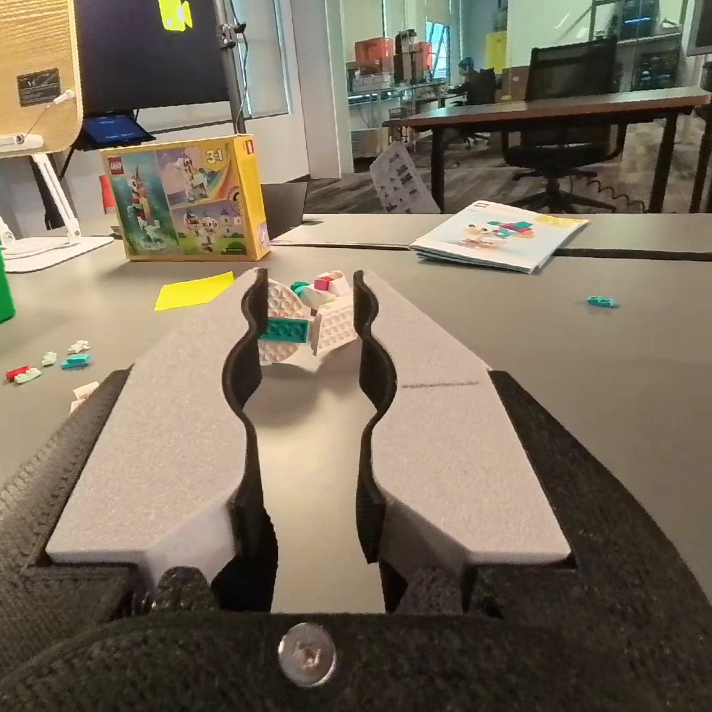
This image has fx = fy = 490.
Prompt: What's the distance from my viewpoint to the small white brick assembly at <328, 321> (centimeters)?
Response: 33.0 cm.

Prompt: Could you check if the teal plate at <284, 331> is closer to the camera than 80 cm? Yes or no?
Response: Yes.

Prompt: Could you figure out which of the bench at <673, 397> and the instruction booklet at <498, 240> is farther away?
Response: The instruction booklet.

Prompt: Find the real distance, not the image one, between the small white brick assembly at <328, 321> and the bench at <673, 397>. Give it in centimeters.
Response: 19.9 cm.

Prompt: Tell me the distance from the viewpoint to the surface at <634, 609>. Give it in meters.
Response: 0.063 m.

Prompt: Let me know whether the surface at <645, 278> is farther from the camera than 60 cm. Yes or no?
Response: No.

